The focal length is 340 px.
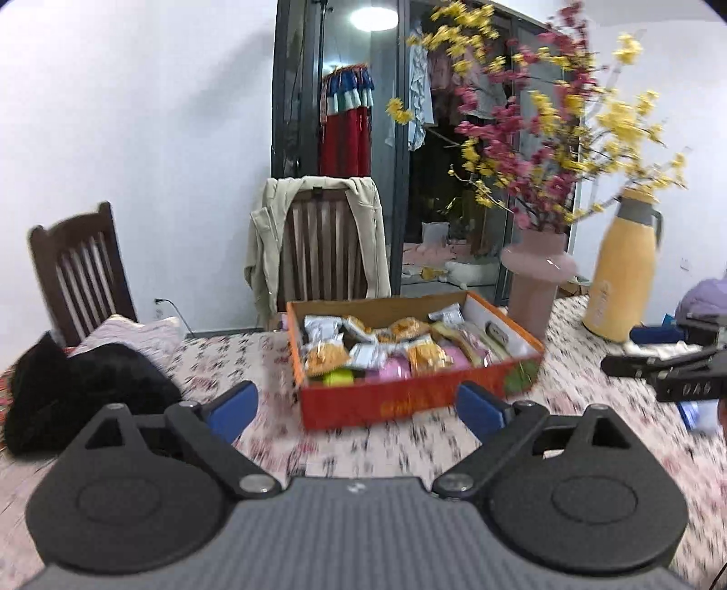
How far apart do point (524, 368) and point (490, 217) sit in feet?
11.383

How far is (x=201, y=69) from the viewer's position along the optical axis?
4.230ft

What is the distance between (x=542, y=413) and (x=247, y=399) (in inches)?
4.31

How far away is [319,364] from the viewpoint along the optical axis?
44.0cm

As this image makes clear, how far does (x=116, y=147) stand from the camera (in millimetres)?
876

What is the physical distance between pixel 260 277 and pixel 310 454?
3.431 ft

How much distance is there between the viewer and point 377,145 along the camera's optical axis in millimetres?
1965

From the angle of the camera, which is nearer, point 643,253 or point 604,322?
point 643,253

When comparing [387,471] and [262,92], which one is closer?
[387,471]

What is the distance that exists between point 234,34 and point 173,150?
2.363 feet

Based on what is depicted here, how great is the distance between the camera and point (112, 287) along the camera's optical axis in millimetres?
846

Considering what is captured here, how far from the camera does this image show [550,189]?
43.8 cm

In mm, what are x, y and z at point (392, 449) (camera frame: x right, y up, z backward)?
(37, -161, -345)

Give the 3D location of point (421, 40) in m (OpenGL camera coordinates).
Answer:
(0.100, 0.410, -0.410)

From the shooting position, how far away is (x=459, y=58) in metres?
0.424

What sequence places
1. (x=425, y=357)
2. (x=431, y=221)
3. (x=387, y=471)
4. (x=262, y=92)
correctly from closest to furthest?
(x=387, y=471)
(x=425, y=357)
(x=262, y=92)
(x=431, y=221)

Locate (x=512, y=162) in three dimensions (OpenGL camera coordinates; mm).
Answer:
(229, 207, -437)

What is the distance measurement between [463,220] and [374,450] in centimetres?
379.6

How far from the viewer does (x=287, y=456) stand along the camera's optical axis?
0.329m

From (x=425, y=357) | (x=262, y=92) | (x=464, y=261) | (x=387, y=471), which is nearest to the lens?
(x=387, y=471)

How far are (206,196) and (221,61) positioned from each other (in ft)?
2.432

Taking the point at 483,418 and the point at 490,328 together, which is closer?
the point at 483,418

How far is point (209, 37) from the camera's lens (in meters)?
1.234
